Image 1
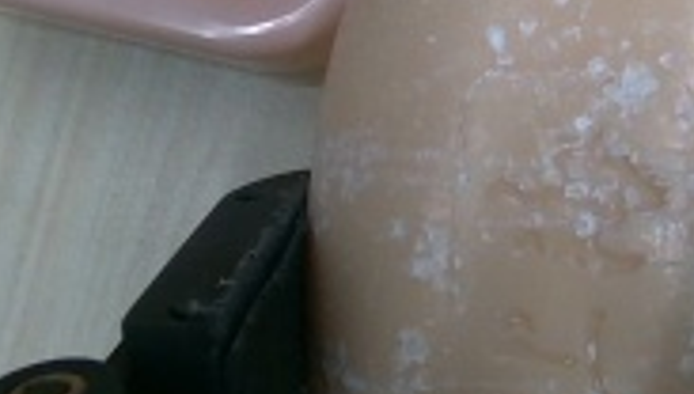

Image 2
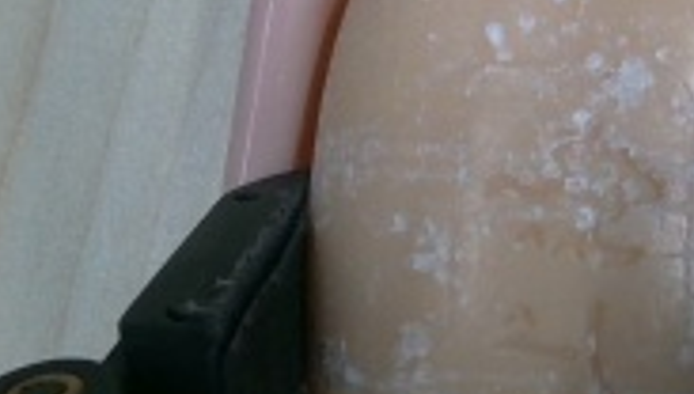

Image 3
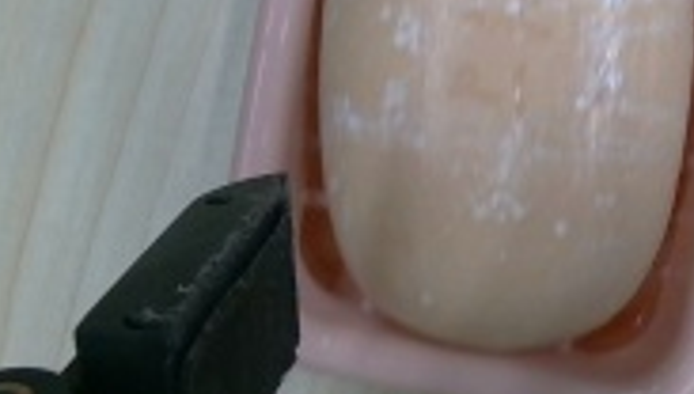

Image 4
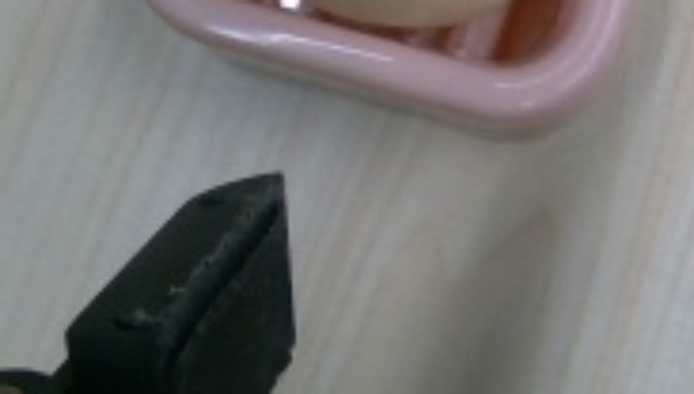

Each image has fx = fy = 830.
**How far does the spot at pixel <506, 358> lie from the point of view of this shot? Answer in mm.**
around 161 millimeters

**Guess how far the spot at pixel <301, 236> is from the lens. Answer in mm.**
around 168 millimeters

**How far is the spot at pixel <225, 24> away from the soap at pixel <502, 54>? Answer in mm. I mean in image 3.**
around 72 millimeters

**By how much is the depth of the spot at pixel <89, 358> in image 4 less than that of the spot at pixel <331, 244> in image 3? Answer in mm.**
78 millimeters

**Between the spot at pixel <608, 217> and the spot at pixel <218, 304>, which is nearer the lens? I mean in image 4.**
the spot at pixel <218, 304>

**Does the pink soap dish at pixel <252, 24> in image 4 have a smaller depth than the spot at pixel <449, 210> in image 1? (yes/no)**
no

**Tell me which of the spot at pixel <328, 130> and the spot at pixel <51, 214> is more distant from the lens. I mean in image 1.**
the spot at pixel <51, 214>

